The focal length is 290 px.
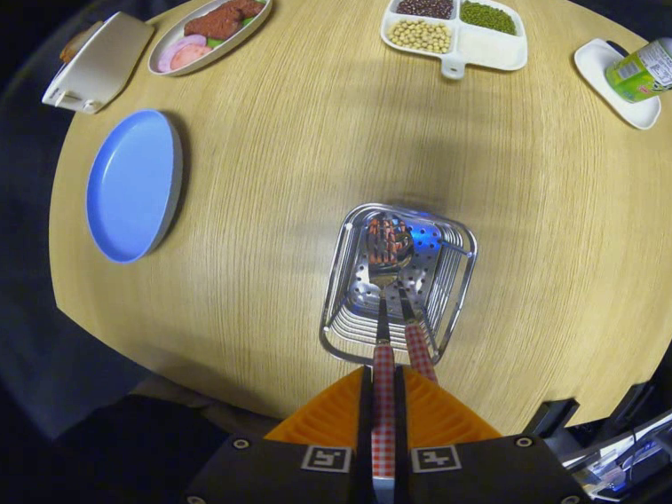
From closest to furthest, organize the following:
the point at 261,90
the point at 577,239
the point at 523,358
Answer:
1. the point at 577,239
2. the point at 523,358
3. the point at 261,90

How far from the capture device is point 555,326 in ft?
0.725

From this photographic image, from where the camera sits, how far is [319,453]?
64 millimetres

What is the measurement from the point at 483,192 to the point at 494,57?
0.167 meters

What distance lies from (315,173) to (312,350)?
0.654ft

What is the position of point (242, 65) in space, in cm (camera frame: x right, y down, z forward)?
(-12.4, -25.0, 26.3)

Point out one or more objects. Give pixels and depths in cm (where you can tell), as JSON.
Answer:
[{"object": "spoon", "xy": [390, 244]}, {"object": "wooden table", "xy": [564, 215], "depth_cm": 20.8}, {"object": "fork", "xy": [420, 350], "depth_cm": 14.0}, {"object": "wire cutlery holder", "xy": [341, 277]}, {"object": "white lidded dish", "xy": [95, 62]}, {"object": "green can", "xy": [653, 67]}]

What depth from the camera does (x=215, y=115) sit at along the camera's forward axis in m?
0.278

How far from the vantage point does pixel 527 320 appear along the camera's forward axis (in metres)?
0.228

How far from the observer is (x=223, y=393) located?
1.076 ft

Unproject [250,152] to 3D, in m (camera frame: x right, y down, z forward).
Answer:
(-0.090, -0.115, 0.272)

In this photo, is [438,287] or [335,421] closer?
[335,421]

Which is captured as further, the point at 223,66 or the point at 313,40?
the point at 223,66

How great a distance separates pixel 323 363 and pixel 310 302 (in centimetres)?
7.8

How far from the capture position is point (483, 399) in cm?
24.6

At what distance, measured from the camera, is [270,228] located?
0.276 metres

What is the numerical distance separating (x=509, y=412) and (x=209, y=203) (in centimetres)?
42.9

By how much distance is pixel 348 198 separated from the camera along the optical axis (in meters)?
0.256
